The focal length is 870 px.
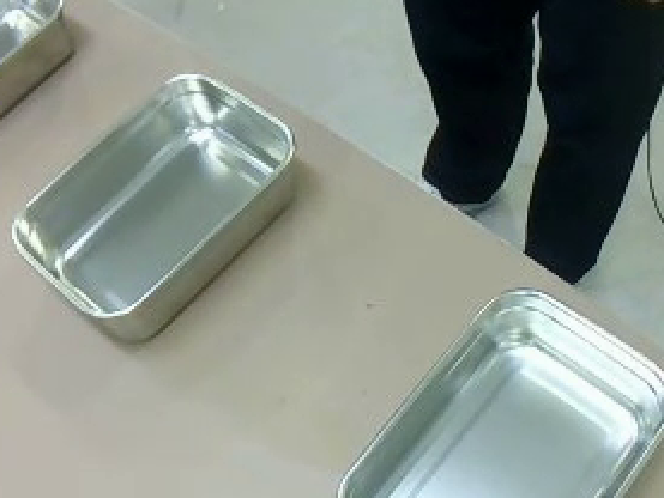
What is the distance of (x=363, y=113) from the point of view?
72.07 inches

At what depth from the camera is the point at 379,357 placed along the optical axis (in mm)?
549

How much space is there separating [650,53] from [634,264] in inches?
25.40

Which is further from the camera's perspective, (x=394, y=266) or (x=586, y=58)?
(x=586, y=58)

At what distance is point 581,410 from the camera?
1.698 feet

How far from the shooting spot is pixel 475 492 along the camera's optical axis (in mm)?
500

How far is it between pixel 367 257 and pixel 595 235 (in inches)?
34.23

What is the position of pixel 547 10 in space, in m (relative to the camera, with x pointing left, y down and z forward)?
(-0.257, -0.294, 1.008)

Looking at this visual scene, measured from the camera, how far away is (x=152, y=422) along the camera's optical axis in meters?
0.546

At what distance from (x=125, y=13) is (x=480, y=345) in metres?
0.456

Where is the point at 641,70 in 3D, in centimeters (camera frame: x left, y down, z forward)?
(-38.9, -23.5, 104.5)

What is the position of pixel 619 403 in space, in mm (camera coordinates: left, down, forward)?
(-176, 91, 504)

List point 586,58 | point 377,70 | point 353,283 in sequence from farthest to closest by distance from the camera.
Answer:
point 377,70 > point 586,58 > point 353,283

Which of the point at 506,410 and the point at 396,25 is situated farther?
the point at 396,25

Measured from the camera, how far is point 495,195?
1.617m

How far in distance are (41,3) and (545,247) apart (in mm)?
948

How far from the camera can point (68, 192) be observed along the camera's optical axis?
0.603 metres

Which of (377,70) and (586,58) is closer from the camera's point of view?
(586,58)

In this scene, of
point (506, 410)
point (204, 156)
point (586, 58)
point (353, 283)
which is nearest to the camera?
point (506, 410)

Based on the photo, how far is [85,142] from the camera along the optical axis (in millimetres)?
679

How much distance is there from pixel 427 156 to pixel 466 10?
1.628ft

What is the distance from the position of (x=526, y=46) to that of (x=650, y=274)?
0.557m

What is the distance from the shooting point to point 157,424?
54.4cm
